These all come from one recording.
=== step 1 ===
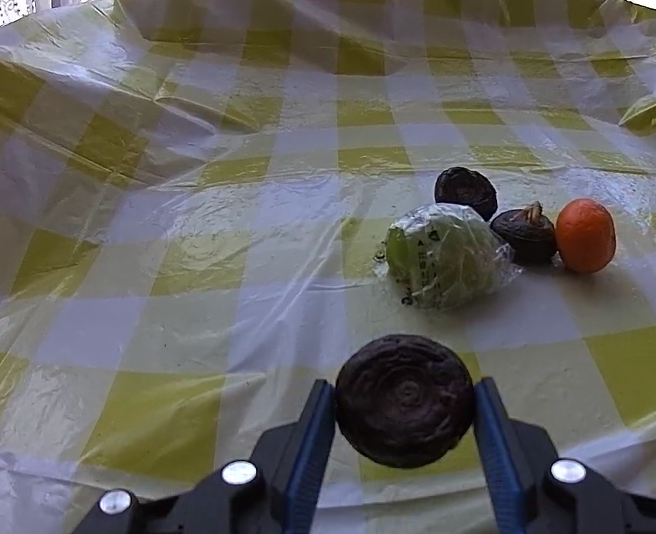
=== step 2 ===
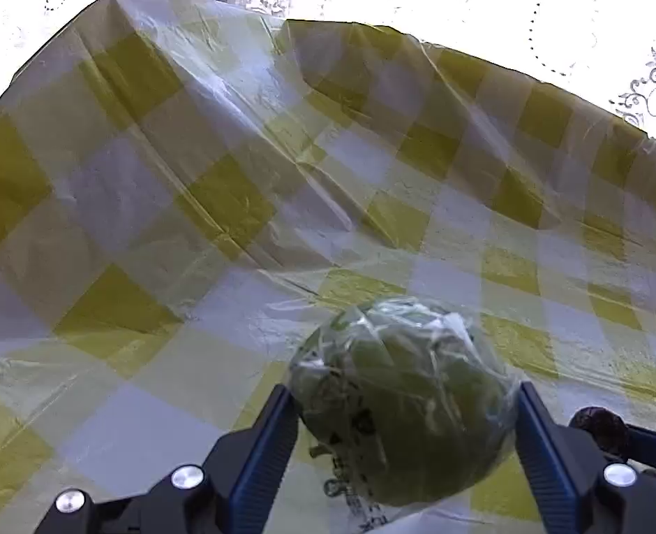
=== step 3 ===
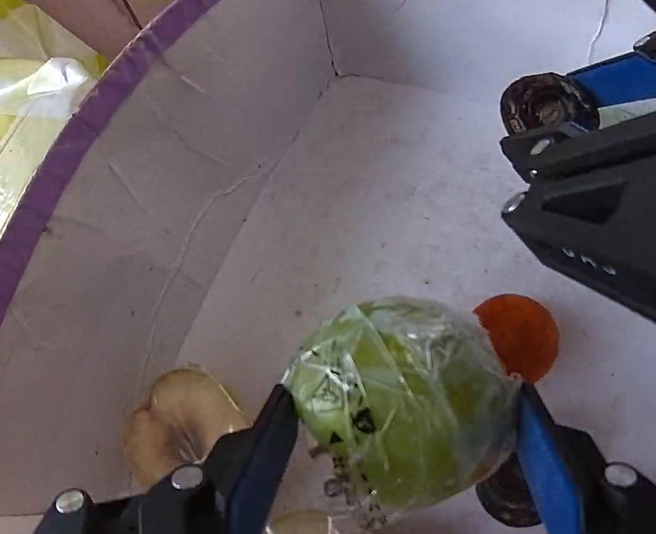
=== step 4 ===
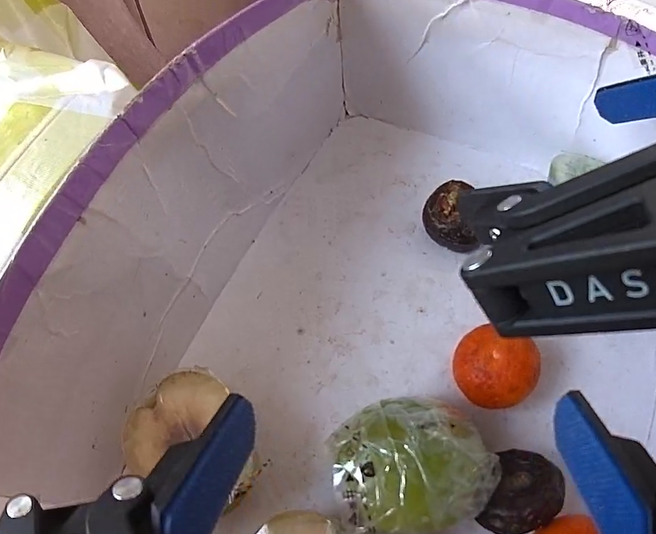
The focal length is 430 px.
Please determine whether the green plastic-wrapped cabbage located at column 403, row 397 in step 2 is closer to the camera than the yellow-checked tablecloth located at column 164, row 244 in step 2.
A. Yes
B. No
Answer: A
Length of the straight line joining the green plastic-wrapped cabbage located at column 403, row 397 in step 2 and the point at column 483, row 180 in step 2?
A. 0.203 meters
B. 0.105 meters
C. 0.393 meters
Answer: C
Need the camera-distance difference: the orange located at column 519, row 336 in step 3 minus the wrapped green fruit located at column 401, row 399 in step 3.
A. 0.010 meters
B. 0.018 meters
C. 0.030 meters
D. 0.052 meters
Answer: D
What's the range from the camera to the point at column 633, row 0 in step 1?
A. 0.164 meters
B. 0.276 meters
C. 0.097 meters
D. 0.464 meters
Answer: D
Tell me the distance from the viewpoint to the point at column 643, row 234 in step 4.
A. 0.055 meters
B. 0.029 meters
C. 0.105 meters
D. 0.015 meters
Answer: A
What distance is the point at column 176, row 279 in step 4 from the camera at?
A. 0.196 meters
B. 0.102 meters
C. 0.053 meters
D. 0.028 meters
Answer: A
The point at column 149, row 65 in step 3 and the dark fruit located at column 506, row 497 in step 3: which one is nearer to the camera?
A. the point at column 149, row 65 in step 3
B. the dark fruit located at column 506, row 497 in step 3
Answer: B
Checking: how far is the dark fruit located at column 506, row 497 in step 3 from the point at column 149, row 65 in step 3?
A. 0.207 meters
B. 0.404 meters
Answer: A
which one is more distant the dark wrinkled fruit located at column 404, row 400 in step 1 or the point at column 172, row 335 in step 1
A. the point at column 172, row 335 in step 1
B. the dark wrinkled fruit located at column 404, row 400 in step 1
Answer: A
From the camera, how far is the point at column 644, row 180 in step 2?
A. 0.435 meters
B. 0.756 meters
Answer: A
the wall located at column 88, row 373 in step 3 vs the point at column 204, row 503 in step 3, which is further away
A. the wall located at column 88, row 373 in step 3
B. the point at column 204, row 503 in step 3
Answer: A
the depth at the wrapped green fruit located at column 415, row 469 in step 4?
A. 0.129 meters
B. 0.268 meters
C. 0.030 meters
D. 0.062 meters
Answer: A
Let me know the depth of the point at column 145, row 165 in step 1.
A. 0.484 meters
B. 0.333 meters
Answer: B
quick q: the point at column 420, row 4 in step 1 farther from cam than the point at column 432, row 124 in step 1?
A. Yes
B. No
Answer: A
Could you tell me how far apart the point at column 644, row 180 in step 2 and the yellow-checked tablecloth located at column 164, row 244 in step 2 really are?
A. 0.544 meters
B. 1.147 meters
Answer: A
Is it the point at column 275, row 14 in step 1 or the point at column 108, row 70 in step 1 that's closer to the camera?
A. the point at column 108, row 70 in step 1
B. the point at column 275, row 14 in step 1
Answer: A
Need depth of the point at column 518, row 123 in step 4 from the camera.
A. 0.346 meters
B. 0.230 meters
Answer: B
